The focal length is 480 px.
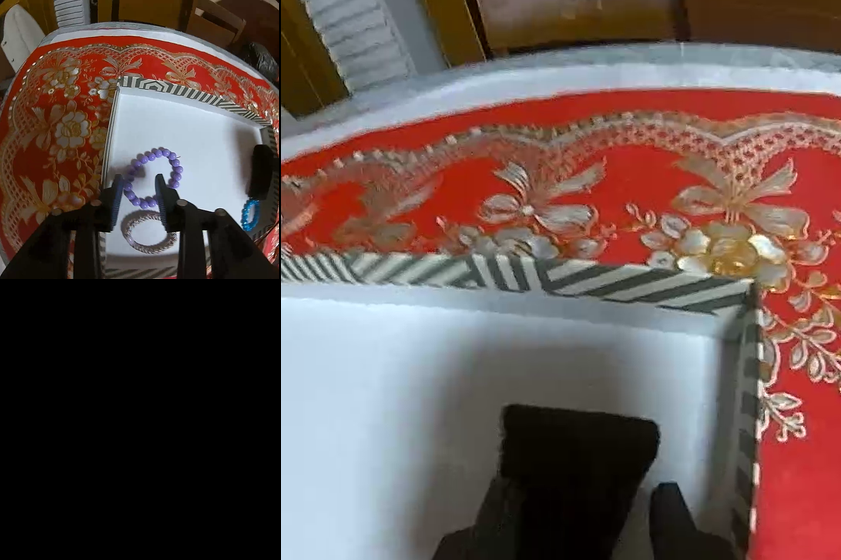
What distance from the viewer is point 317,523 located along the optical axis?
6.32 inches

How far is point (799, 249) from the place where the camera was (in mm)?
201

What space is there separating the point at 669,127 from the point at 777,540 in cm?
24.1

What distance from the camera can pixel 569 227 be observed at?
23.9cm

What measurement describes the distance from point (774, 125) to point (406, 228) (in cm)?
23.5

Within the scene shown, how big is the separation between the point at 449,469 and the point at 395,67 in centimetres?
100.7

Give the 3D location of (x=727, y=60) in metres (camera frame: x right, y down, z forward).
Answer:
(0.131, -0.186, 0.341)

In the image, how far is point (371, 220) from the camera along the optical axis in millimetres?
290

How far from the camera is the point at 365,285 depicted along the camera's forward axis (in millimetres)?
222

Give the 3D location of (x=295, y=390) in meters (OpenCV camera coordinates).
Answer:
(-0.137, 0.051, 0.210)

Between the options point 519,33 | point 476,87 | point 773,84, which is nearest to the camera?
point 773,84

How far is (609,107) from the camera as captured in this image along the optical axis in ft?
1.029

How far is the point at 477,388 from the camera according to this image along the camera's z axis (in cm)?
18.6

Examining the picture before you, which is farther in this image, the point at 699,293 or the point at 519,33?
the point at 519,33

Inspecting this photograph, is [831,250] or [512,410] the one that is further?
[831,250]

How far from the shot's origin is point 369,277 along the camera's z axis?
0.706 ft

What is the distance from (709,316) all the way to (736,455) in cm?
5.4

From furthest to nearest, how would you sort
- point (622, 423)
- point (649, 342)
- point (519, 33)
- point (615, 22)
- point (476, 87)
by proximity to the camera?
point (519, 33)
point (615, 22)
point (476, 87)
point (649, 342)
point (622, 423)

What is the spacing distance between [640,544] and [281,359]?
0.686ft

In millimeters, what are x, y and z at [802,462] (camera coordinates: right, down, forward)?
(85, 61, 141)

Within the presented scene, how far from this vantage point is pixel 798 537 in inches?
4.88

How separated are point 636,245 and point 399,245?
135 millimetres

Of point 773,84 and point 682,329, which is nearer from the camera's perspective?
point 682,329
